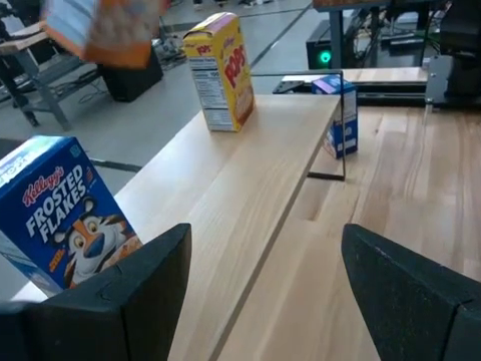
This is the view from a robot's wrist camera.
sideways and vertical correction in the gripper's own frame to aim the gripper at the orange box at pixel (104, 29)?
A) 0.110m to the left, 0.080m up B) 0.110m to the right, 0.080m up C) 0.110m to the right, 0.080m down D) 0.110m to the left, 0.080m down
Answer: A
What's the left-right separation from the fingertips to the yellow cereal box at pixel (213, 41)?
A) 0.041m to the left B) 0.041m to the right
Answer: A
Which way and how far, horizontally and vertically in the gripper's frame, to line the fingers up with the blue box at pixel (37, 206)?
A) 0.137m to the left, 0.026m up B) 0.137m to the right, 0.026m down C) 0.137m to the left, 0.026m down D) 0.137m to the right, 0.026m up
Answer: C
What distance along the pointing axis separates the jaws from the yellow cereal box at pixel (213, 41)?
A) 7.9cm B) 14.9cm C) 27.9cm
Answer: C
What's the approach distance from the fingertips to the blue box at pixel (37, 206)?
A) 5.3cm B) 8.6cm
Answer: B
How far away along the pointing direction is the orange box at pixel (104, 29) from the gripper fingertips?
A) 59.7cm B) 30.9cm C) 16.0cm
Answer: C
